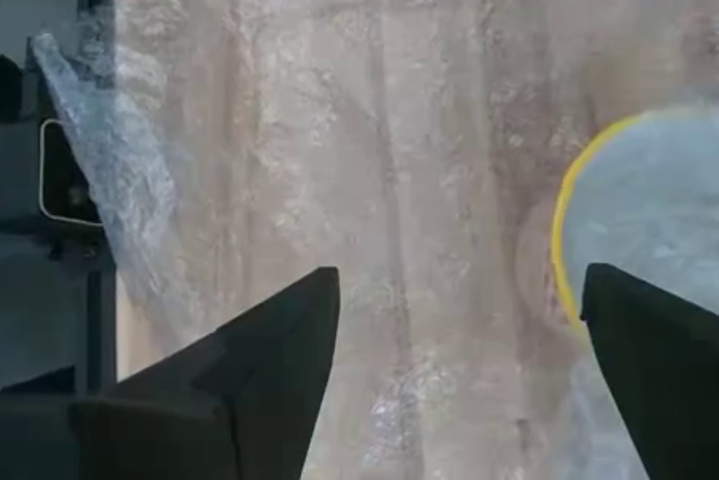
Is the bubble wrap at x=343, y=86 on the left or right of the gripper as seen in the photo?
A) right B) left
B)
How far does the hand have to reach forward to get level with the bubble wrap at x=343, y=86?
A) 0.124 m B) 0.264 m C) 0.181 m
C)
